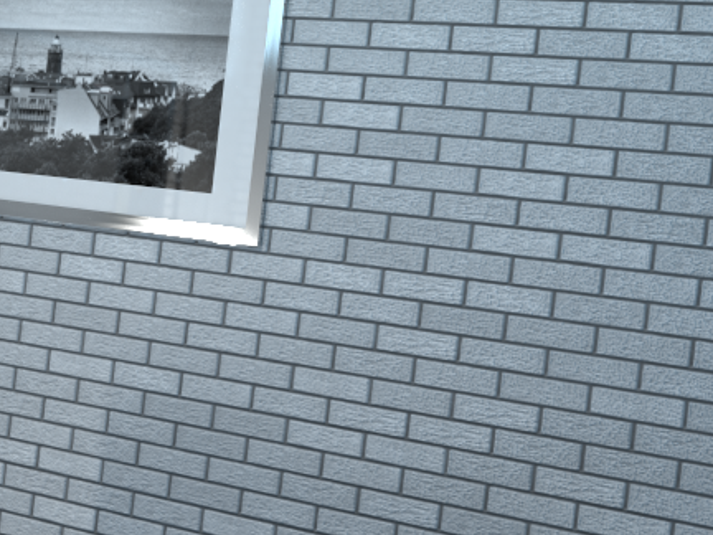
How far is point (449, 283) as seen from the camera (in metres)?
3.75

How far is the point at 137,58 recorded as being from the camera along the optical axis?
4187 millimetres

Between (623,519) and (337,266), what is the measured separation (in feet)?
3.23

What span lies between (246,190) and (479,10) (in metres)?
0.81

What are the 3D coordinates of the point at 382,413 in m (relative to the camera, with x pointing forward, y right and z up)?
(3.83, 0.07, -0.38)

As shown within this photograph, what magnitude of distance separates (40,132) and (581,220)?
1.70m

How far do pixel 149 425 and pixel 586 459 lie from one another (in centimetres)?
129

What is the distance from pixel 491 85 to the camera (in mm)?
3708

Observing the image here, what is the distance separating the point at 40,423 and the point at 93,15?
1213mm

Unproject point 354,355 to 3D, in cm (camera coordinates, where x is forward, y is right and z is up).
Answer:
(387, -1, -23)

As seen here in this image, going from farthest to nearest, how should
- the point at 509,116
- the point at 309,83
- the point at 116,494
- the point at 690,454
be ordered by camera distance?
the point at 116,494, the point at 309,83, the point at 509,116, the point at 690,454

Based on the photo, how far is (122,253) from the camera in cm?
422

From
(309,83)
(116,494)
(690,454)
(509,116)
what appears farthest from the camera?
(116,494)

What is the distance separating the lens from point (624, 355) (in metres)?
3.54

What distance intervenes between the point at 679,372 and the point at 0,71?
7.32 feet

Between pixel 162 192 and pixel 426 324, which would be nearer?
pixel 426 324

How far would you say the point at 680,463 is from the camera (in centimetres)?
347

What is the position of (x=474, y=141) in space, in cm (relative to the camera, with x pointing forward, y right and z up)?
(373, 30, 32)

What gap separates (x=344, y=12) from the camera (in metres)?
3.90

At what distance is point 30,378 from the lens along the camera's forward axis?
436cm

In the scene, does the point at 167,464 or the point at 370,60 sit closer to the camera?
the point at 370,60

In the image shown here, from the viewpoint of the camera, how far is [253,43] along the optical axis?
401 centimetres

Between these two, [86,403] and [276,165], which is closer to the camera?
[276,165]
